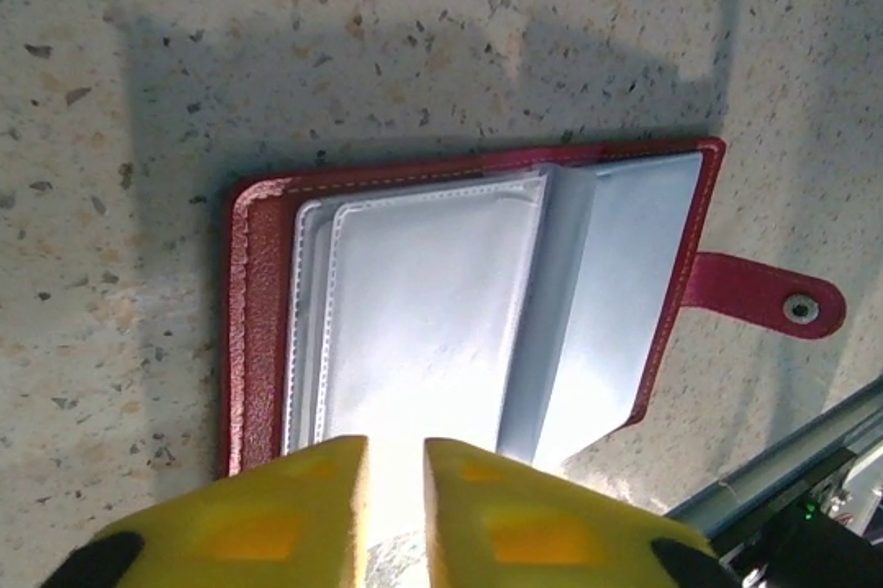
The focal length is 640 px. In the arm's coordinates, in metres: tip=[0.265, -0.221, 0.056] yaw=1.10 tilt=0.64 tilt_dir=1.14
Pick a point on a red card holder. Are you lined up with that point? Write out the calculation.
Red card holder: pixel (803, 307)
Where the gripper would land if lowered straight down: (275, 345)
Offset right in the image ~ 0.171 m
Offset up in the image ~ -0.040 m, after correcting for the viewing angle (in raw pixels, the point is above the landing spot)
Image right, in the arm's axes = (cos(yaw), sin(yaw)) = (cos(1.10), sin(1.10)) = (0.454, 0.891)
Image up, in the arm's axes = (-sin(yaw), cos(yaw)) = (-0.891, 0.454)
Move = offset right * image right + offset up * image up = 0.171 * (0.454, 0.891) + (-0.040) * (-0.891, 0.454) = (0.113, 0.134) m
Goal = tip + move = (0.265, -0.221) + (0.113, 0.134) = (0.378, -0.087) m
Length of the move = sqrt(0.113**2 + 0.134**2) = 0.175 m
Lined up (within 0.02 m)? 0.175 >= 0.02, so no
